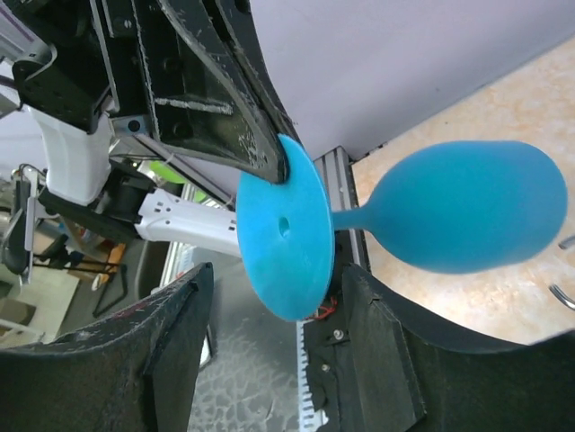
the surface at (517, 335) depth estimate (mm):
374
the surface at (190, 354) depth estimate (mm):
106
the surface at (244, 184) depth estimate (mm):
158
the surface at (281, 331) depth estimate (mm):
591
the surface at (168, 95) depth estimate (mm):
163
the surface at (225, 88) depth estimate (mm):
140
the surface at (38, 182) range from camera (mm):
532
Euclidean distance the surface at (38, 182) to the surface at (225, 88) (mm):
530
